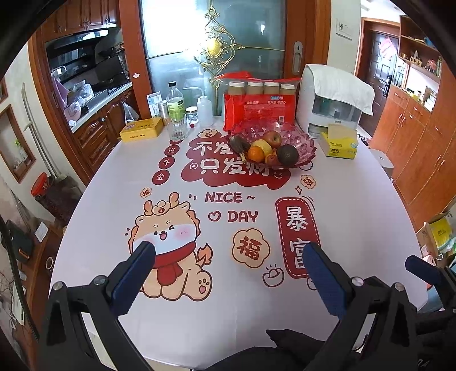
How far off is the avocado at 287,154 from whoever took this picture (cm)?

Approximately 41cm.

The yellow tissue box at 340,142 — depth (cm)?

It's 52cm away.

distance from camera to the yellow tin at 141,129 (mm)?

Approximately 626mm.

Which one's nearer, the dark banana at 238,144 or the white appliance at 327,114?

The dark banana is nearer the lens.

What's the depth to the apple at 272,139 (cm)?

52cm, roughly.

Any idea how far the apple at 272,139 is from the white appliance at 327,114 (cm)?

approx 26cm

